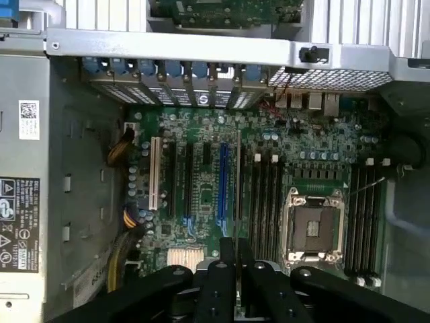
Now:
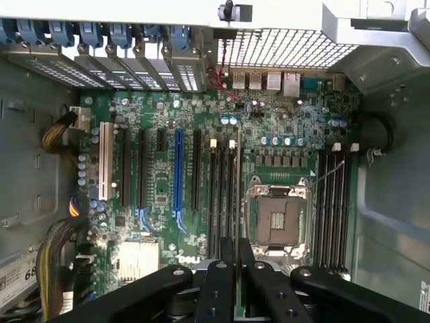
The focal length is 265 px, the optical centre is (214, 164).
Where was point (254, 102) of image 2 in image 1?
[294, 119]
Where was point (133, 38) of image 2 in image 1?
[208, 68]
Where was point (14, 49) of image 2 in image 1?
[100, 77]
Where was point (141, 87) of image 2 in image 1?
[189, 103]
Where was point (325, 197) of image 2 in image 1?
[357, 207]
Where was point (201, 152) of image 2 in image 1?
[243, 165]
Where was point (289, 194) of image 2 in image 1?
[324, 204]
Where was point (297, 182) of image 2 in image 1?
[331, 193]
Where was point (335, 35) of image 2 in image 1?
[395, 73]
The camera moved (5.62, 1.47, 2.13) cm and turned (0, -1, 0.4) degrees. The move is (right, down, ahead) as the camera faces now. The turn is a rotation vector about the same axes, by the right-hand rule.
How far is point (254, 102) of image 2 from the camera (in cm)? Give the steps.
Match in image 1: (294, 119)
Lens distortion: small
Without the rotation = (294, 119) rotated by (0, 1, -0.4) degrees = (299, 118)
Parallax in x = 299 - 254 = 45 px
Pixels from centre = 299 - 214 = 85 px
Depth = (focal length * move right - pixels from centre * move ahead) / parallax = (265 * 5.62 - 85 * 2.13) / 45 = (1489.3 - 181.05) / 45 = 1308.25 / 45 = 29.1 cm
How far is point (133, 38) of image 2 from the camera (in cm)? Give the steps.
Match in image 1: (208, 68)
Lens distortion: small
Without the rotation = (208, 68) rotated by (0, 1, -0.4) degrees = (212, 68)
Parallax in x = 212 - 133 = 79 px
Pixels from centre = 212 - 214 = -2 px
Depth = (focal length * move right - pixels from centre * move ahead) / parallax = (265 * 5.62 - (-2) * 2.13) / 79 = (1489.3 - (-4.26)) / 79 = 1493.56 / 79 = 18.9 cm
